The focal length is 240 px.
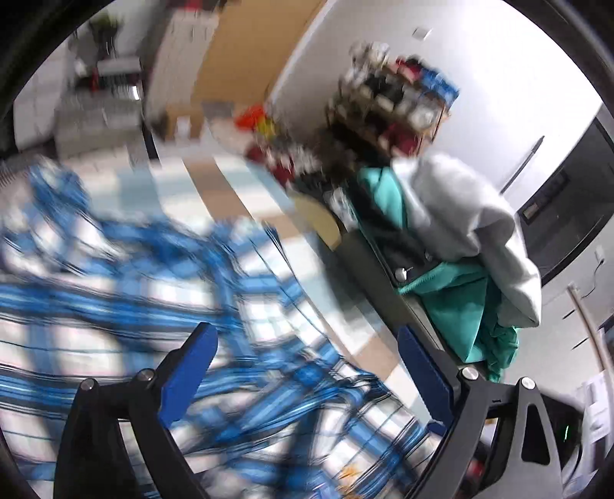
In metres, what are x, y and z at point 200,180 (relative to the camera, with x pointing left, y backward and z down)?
(0.161, -0.315, -0.122)

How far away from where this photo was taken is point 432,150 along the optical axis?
111.7 centimetres

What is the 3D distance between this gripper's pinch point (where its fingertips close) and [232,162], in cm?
35.6

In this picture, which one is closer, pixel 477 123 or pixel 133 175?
pixel 133 175

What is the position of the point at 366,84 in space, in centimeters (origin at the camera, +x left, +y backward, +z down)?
(-32.6, -98.6, -97.1)

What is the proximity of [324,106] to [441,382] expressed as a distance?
1.908m

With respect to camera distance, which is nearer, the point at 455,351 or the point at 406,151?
the point at 455,351

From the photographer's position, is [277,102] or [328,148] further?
[277,102]

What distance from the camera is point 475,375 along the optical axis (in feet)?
0.203

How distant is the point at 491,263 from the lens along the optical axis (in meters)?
0.281

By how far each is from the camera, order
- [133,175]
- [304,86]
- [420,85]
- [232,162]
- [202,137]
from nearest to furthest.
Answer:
[133,175], [232,162], [420,85], [202,137], [304,86]

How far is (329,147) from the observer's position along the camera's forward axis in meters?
1.372

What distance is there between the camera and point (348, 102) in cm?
115.6

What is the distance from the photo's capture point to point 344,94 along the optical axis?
115.0 centimetres

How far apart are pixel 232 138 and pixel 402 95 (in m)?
1.011

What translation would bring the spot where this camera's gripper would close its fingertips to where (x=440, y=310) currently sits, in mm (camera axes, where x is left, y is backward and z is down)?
(-209, -190, 42)

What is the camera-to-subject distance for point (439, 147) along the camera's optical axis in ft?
3.560

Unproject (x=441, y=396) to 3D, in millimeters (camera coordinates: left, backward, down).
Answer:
(-48, -63, 47)

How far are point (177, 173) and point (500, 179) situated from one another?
1418mm

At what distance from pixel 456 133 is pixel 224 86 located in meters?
1.725

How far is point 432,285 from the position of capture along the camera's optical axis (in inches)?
12.54

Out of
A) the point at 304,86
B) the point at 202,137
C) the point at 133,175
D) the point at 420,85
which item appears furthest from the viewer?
the point at 304,86

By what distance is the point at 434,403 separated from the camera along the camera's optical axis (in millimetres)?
67

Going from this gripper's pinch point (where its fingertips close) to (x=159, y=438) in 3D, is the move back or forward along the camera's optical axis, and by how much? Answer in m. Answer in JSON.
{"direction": "back", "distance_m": 0.093}

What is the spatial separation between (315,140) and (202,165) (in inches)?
51.24

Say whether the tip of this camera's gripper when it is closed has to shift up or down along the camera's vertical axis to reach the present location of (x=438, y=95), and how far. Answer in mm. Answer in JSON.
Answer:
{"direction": "up", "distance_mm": 869}

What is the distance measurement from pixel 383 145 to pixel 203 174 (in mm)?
1096
